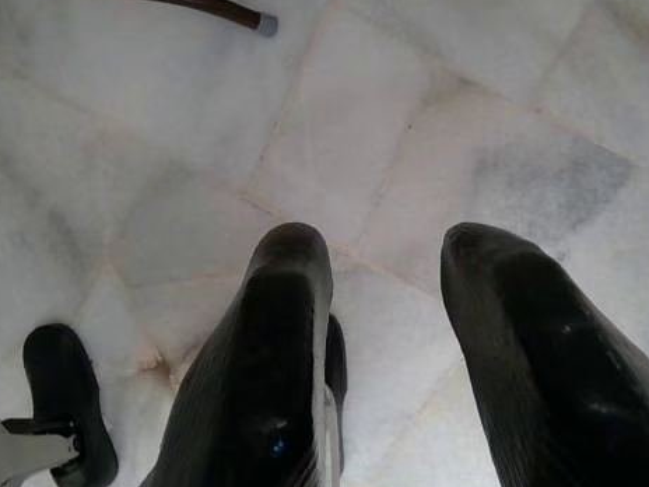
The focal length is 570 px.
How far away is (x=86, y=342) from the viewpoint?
2.157ft

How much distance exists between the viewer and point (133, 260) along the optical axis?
2.164 ft

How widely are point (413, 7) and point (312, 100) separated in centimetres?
16.5

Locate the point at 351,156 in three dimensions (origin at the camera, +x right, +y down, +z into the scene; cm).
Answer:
(3.1, -10.2, 65.2)

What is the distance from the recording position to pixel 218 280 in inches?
25.70

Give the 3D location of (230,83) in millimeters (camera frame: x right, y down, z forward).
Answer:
(-114, -192, 665)

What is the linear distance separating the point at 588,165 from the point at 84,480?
658 mm

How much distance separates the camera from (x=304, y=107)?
2.159 feet

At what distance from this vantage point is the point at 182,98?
2.189 feet

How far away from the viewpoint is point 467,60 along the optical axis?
65.0 centimetres

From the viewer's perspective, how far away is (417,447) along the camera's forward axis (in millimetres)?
631

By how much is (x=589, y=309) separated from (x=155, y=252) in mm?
632

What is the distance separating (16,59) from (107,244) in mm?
263

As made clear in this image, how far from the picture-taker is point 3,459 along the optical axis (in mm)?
440

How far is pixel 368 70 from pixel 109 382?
470 mm

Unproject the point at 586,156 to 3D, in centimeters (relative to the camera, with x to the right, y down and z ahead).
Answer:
(30.1, -10.0, 63.8)

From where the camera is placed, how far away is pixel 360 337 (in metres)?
0.640

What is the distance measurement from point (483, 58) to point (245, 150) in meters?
0.301
